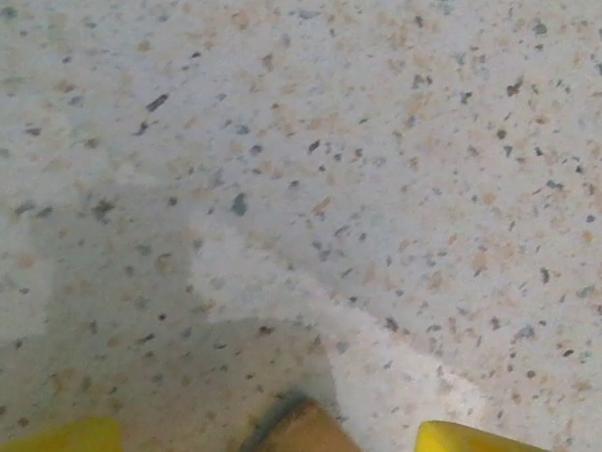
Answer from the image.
> Give the depth of pixel [122, 232] relative to the camera.
a. 101 millimeters
b. 48 millimeters
a. 101 millimeters
> Distance of pixel [439, 268] from the lens?
a. 29 millimeters
b. 60 millimeters
c. 125 millimeters
c. 125 millimeters
> How far is pixel [341, 377] located from pixel [392, 436]?
20 millimeters
> From this vantage point, how far off is pixel [118, 201]?
a. 51 millimeters
b. 397 millimeters
c. 200 millimeters
d. 101 millimeters
d. 101 millimeters
> Give me the depth of pixel [102, 66].
a. 101 millimeters
b. 217 millimeters
c. 469 millimeters
a. 101 millimeters
> Depth reading at pixel [392, 436]?
a. 36 millimeters
b. 66 millimeters
c. 120 millimeters
c. 120 millimeters
